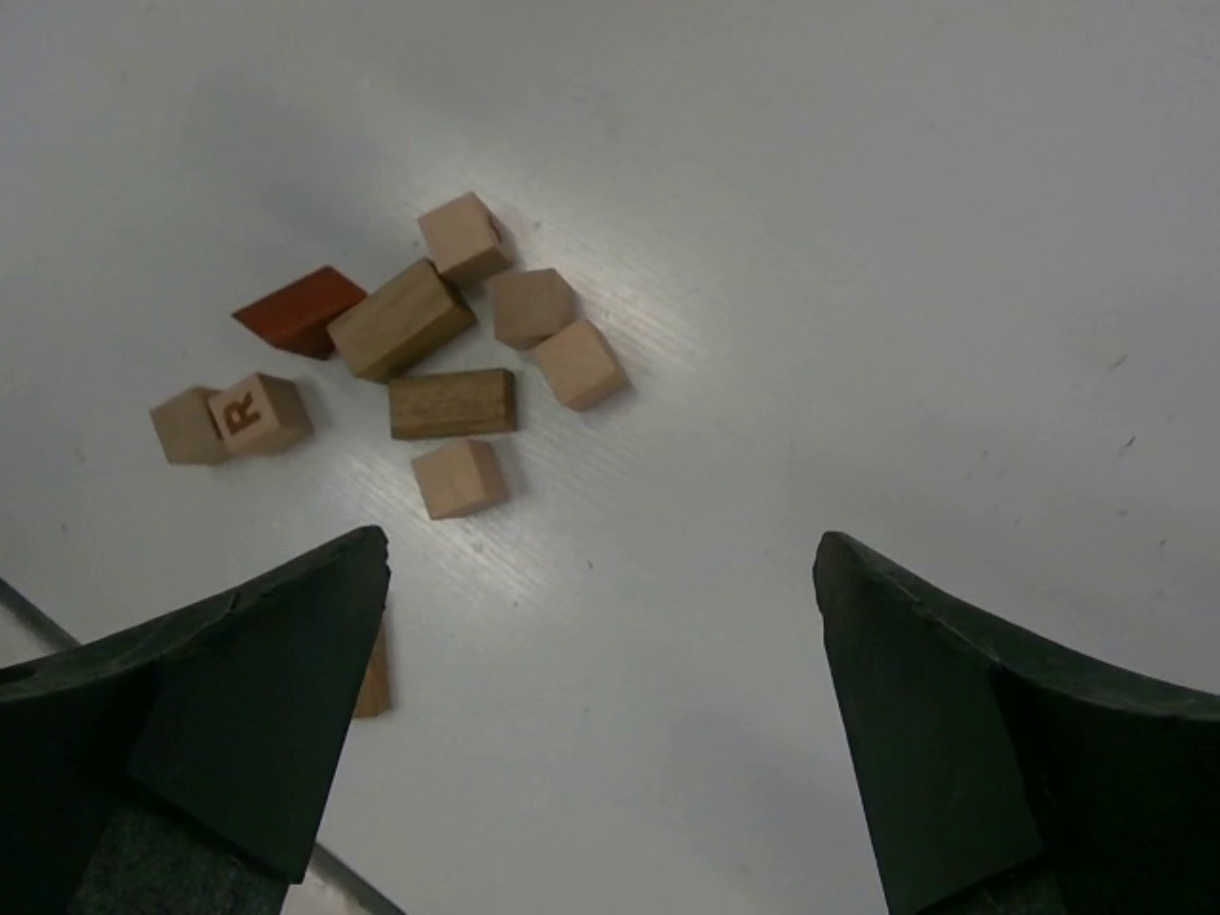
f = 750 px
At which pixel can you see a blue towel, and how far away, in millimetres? not visible
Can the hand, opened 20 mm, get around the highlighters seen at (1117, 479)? not in the image
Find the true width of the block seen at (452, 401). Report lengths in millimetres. approx. 30 mm
